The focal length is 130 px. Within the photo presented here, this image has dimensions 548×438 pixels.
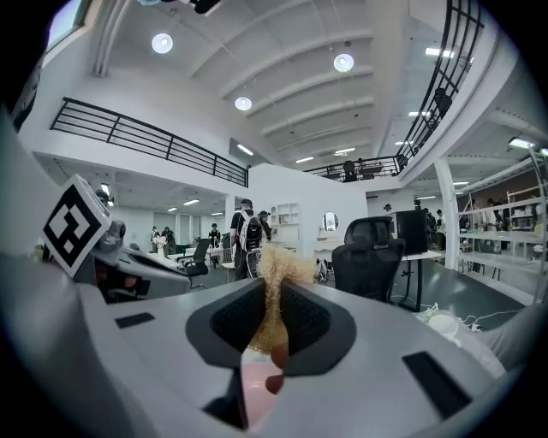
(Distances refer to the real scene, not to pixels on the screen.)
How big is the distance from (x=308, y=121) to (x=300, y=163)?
82.55 inches

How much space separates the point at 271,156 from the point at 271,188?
8.800 feet

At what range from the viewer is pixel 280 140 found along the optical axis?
18.668 ft

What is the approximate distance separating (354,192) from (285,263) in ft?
12.459

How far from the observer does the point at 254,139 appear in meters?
5.025

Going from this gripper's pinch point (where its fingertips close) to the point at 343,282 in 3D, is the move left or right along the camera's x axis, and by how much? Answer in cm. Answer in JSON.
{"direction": "right", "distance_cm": 42.0}

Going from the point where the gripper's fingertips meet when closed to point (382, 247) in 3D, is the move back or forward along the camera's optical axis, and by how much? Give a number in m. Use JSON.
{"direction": "forward", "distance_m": 0.459}

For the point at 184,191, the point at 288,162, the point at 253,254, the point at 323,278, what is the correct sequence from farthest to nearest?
the point at 288,162, the point at 184,191, the point at 323,278, the point at 253,254

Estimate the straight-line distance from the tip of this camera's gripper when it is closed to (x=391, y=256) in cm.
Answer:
87.1

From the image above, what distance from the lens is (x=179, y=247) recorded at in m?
3.866

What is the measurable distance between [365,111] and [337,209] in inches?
169.26

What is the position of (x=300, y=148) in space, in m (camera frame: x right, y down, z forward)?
(1.318, -3.364, 5.974)

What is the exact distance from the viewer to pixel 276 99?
12.203 ft

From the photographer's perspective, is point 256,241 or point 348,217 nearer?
point 256,241

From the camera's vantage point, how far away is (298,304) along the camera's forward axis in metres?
0.077

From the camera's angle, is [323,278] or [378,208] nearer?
[323,278]

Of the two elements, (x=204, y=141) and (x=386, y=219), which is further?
(x=204, y=141)

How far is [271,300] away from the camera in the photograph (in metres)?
0.098

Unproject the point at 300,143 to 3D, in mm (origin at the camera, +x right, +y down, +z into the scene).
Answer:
(1254, -3448, 5625)

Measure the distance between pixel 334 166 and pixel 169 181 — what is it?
5459 mm

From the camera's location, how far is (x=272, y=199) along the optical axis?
4.008 meters

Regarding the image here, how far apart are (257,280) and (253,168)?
4.767 m

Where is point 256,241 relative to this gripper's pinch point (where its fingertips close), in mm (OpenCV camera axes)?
(-220, 291, 1552)

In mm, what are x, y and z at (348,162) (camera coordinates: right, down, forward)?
(2853, -2021, 4363)

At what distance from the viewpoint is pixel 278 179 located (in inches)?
157.03

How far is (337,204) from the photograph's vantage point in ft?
10.743

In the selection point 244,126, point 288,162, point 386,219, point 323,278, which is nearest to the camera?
point 386,219
